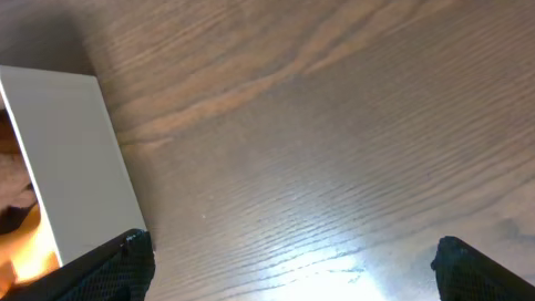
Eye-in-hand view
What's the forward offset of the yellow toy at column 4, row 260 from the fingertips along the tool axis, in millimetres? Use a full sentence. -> Depth-wise, along the approach, the yellow toy at column 4, row 260 lies in front of the fingers by 156 millimetres.
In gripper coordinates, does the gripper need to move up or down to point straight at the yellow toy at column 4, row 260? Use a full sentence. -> In the gripper's frame, the vertical direction toward the yellow toy at column 4, row 260 is down.
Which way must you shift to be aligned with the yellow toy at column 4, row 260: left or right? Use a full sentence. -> With respect to the fingers, the yellow toy at column 4, row 260 is located on the left.
